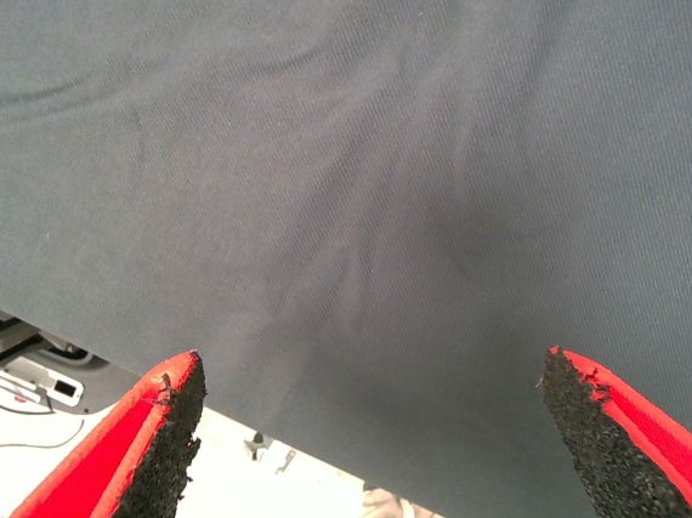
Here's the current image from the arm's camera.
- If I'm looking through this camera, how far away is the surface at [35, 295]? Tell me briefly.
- It's about 17.0 centimetres away.
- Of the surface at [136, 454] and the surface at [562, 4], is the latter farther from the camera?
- yes
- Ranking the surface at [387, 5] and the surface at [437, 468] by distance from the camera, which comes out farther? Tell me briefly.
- It would be the surface at [437, 468].
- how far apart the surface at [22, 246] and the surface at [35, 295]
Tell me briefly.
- 1.9 centimetres
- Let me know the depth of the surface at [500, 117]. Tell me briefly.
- 14.6 centimetres or so.
